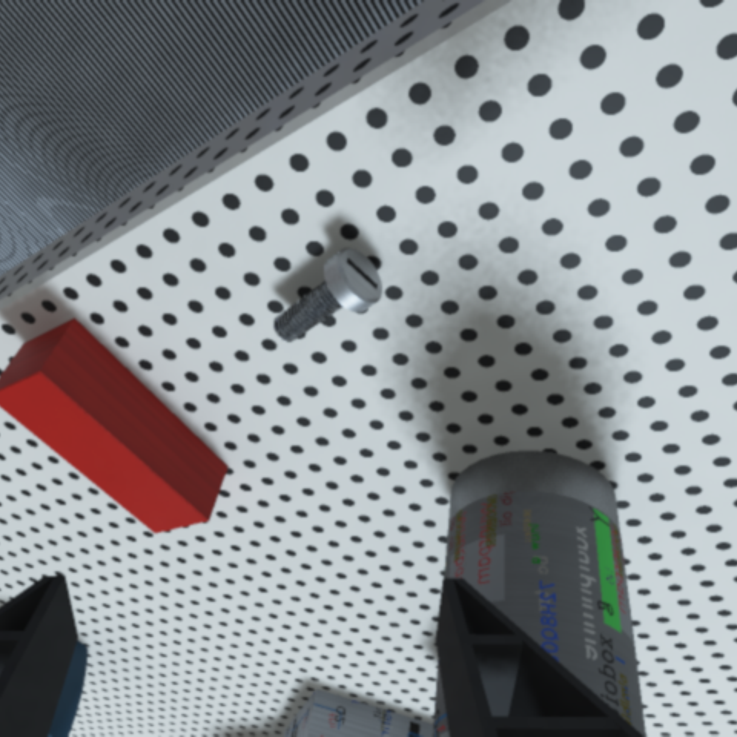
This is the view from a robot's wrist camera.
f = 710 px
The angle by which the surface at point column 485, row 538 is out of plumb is 0 deg.
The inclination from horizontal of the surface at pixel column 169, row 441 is 90 deg.
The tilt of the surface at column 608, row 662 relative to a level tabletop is 90 deg.
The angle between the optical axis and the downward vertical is 45 deg.
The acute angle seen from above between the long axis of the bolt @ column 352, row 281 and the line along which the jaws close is 47 deg.
